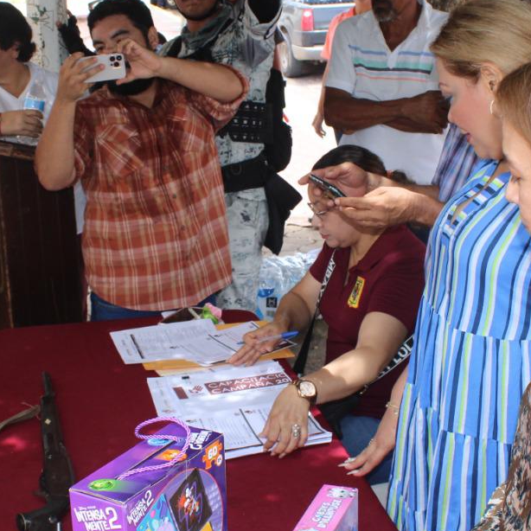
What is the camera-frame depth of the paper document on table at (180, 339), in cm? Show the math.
Edge pixels: (113, 341), (242, 341)
True span across the line of sight ~ 39.5 cm
Span in pixels = 242 - 113 = 129 px
Focal length ~ 960 px
Distance = focal length * true span / span in pixels = 960 * 39.5 / 129 = 294.0 cm
